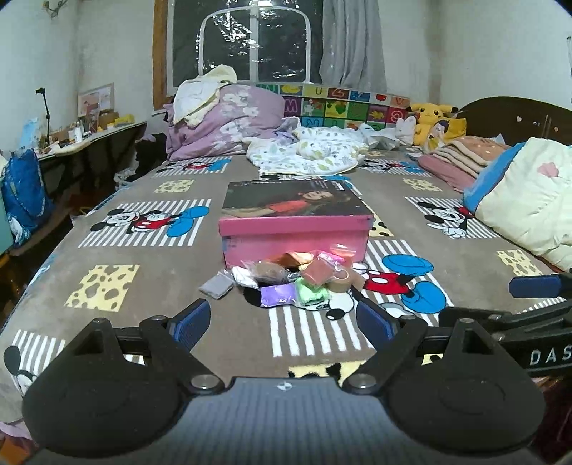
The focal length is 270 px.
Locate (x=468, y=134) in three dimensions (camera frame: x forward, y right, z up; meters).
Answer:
(1.304, 1.171, 0.657)

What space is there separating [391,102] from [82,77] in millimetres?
2577

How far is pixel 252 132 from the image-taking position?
1.38 metres

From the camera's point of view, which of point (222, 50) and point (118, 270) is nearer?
point (118, 270)

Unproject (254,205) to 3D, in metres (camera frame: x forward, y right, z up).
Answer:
(0.512, -0.056, 0.063)

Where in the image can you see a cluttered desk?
[89,138]

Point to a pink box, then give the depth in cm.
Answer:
[293,238], 48.6 cm

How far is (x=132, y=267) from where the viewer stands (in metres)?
0.49

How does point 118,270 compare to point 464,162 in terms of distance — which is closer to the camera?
point 118,270

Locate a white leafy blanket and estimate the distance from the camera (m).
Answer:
(307, 152), 1.167 m

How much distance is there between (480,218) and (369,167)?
2.007ft

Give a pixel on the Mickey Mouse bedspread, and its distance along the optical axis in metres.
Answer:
(143, 286), 0.444 metres

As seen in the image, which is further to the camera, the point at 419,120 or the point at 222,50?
the point at 419,120

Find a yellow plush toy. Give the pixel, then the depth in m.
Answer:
(429, 118), 1.648 m

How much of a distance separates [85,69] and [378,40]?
2.37 meters

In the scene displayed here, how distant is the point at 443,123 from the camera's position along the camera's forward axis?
145.6cm

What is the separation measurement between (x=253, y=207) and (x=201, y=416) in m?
0.46

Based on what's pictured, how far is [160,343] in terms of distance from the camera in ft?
0.25

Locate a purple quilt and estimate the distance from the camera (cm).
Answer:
(229, 122), 134.2 cm

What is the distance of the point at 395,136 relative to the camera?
5.888ft

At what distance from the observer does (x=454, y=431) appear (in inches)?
1.42

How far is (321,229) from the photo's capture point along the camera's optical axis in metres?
0.48

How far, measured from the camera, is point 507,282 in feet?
1.50
